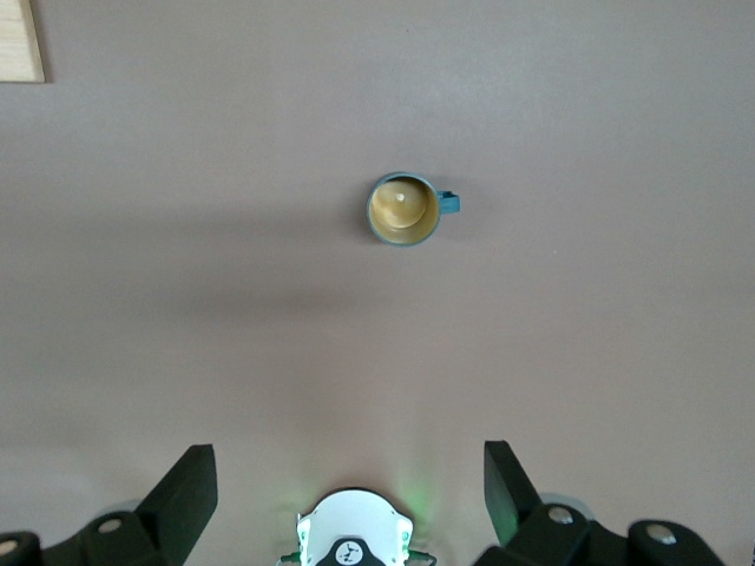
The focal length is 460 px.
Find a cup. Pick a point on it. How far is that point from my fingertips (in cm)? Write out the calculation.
Where the fingertips would meet: at (350, 451), depth ≈ 16.4 cm
Cup: at (405, 205), depth ≈ 58.4 cm
Forward = object depth - fingertip depth = 58.4 - 16.4 = 42.0 cm
Right of the fingertips ≈ 4.2 cm
Down from the fingertips ≈ -16.1 cm
Straight-line distance = √(forward² + right² + down²) = √(42.0² + 4.2² + (-16.1)²) = 45.2 cm
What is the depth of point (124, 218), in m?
0.600
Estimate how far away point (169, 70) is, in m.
0.546
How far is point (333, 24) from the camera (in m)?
0.531
